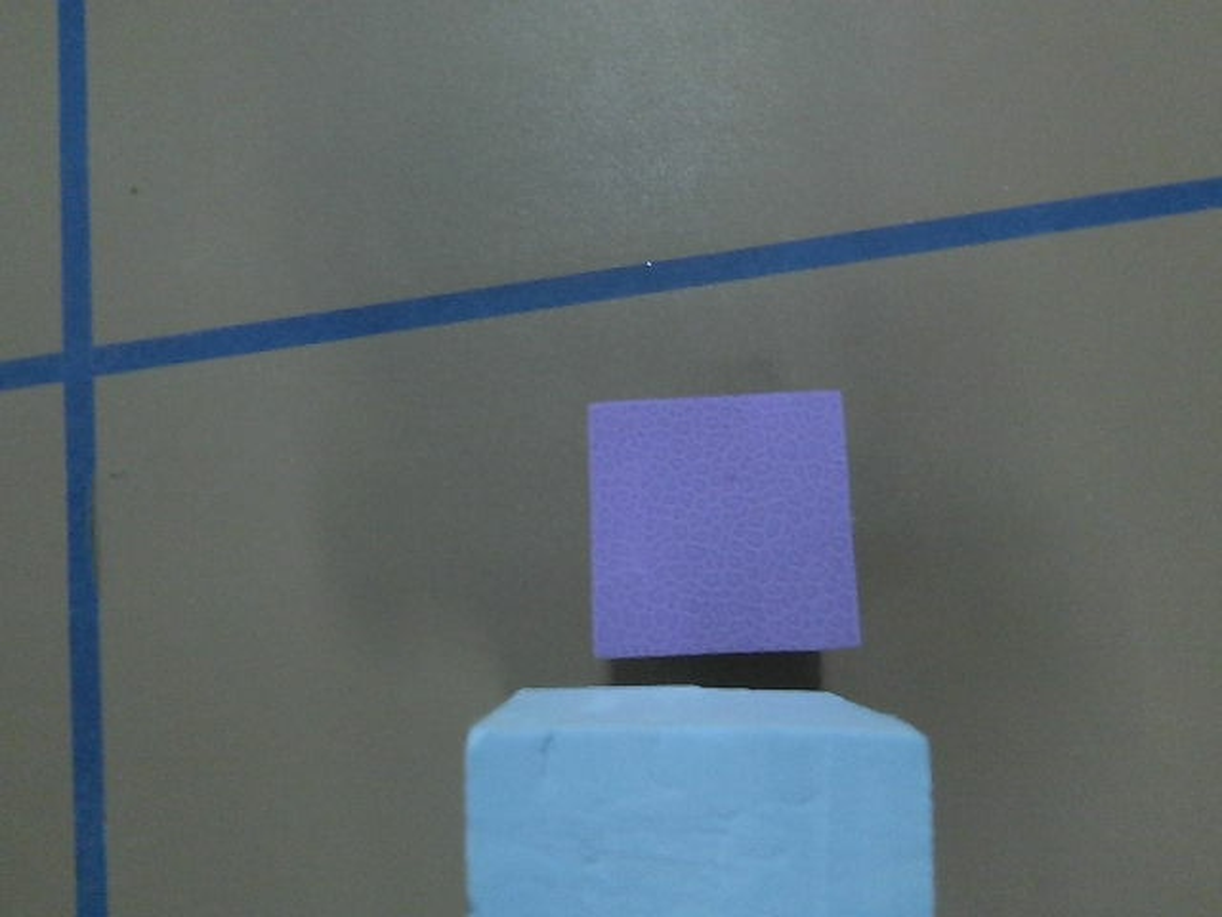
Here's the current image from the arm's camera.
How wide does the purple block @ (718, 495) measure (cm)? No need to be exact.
Around 6 cm.
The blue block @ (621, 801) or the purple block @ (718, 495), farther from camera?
The purple block.
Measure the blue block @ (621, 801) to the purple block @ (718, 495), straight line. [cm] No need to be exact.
Around 10 cm.
